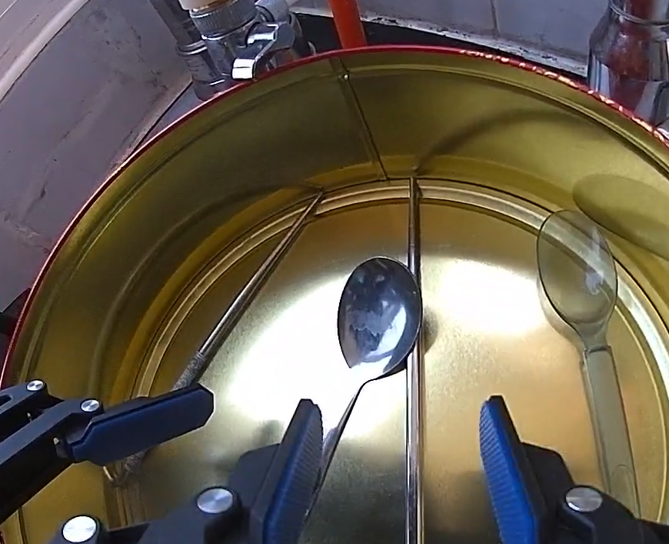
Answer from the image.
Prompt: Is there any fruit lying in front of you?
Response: No, there isn't.

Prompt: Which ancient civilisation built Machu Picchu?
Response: Machu Picchu was built by the Inca in the fifteenth century.

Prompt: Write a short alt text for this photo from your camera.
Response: Robot gripper fingers reaching over a gold-coloured round tin holding spoons and other thin utensils.

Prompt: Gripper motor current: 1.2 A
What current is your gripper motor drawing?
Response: 1.2 A

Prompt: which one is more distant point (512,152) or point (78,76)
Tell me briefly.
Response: Farther: point (78,76)

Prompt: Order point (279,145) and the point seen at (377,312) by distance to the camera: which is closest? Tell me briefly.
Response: Going with the point seen at (377,312).

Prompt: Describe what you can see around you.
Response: A round, gold-coloured metal container with a red rim fills most of the view, and several slender utensils lie inside it, including a shiny metal spoon and a clear one. Dark gripper fingers with blue pads reach in from the bottom of the view. Behind the container are some metallic and glassy items and a pale wall.

